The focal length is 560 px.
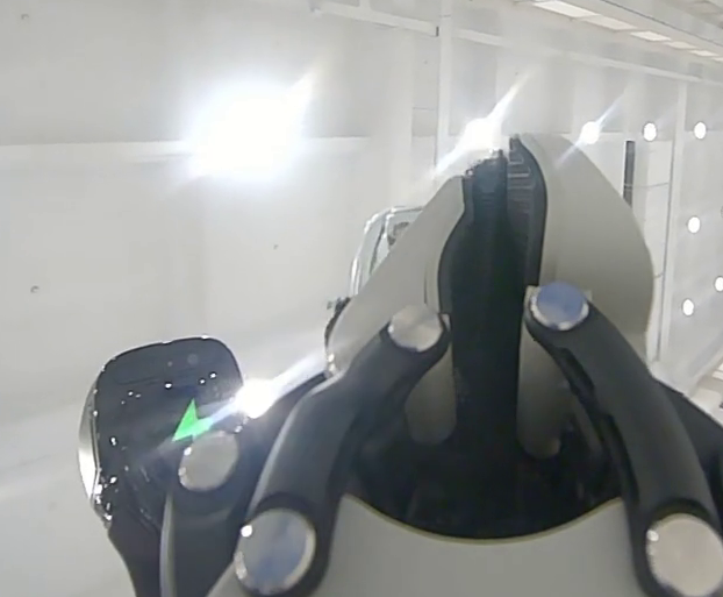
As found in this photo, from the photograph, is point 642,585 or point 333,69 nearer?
point 642,585

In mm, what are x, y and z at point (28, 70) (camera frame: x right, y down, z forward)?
(-1671, -1126, 2825)

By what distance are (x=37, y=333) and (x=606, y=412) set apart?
3.479 m

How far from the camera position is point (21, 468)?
10.599ft

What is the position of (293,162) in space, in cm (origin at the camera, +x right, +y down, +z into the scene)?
(-43.0, -90.4, 370.3)

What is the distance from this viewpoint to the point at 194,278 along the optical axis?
3.528 meters

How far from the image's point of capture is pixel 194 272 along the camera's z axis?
138.54 inches

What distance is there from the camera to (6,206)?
2919 mm

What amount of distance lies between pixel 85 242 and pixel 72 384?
75.2 centimetres

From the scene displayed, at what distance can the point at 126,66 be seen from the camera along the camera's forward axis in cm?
305.5

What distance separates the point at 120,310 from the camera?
333.5cm

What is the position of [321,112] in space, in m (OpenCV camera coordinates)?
(-0.263, -1.277, 3.749)

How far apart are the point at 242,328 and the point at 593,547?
380.1 cm

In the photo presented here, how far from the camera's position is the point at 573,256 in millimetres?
95

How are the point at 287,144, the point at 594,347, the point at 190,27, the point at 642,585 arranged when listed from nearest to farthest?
the point at 642,585 < the point at 594,347 < the point at 190,27 < the point at 287,144

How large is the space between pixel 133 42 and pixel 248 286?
5.223ft

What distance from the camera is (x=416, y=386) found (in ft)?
0.317

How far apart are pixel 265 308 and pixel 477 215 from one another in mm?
3780

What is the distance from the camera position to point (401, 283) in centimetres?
10.1

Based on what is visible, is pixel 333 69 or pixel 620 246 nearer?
pixel 620 246

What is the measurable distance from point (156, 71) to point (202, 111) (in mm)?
337

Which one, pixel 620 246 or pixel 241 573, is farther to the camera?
pixel 620 246

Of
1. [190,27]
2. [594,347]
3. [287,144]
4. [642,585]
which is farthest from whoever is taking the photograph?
[287,144]
